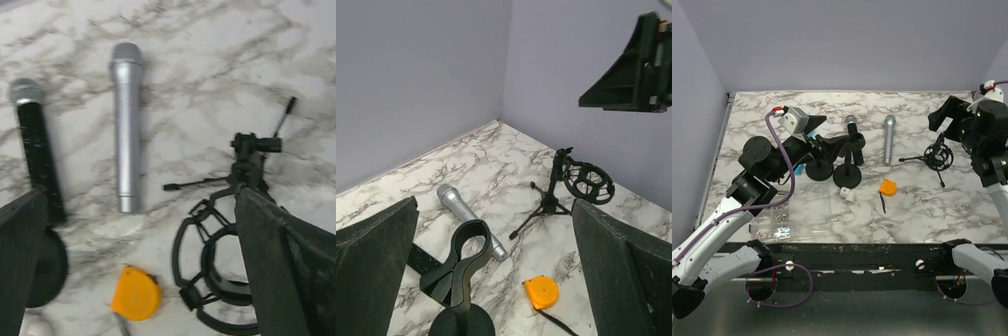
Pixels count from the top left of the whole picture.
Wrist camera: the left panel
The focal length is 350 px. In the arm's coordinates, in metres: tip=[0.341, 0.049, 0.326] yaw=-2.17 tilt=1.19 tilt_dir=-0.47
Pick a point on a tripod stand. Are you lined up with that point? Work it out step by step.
Tripod stand: pixel (250, 167)
Spot straight below the gripper: (229, 235)
Offset right in the picture ~ 0.039 m
Offset up in the picture ~ 0.045 m
Picture right, in the arm's axes = (cos(yaw), sin(yaw)) = (cos(-2.17), sin(-2.17)) = (-0.564, -0.826)
Picture up, in the arm's axes = (-sin(yaw), cos(yaw)) = (0.826, -0.564)
Move = offset right * picture right + offset up * picture up = 0.039 * (-0.564, -0.826) + 0.045 * (0.826, -0.564) = (0.015, -0.058) m
Goal = tip + move = (0.341, 0.049) + (0.015, -0.058) = (0.356, -0.009) m
Length of the move = sqrt(0.015**2 + (-0.058)**2) = 0.060 m
Lined up (within 0.02 m)? 0.060 >= 0.02, so no
